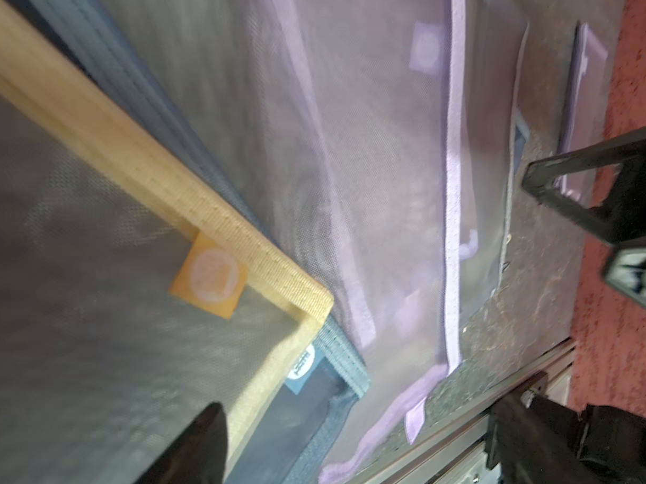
Question: How far off is the yellow-edged pouch @ [23, 285] from pixel [297, 340]? Use inches.
Answer: 3.1

Question: How far off is pixel [356, 47] from pixel [547, 301]? Use inches.
Answer: 19.9

Question: How far off is pixel [357, 330] from pixel [308, 211]? Use inches.
Answer: 2.5

Question: How far off is pixel [503, 385] from pixel [378, 436]? Use inches.
Answer: 12.0

Question: Is the yellow-edged pouch @ [23, 285] more in the foreground than pixel [503, 385]?
Answer: yes

Question: Check whether pixel [378, 436] lies at a greater depth than pixel [297, 340].
Answer: yes

Question: Is pixel [357, 330] or pixel [356, 47] the nearer one?
Answer: pixel [356, 47]

Question: Where along the depth axis is pixel [308, 211], counting from the camera? Use inches.
Answer: 6.0

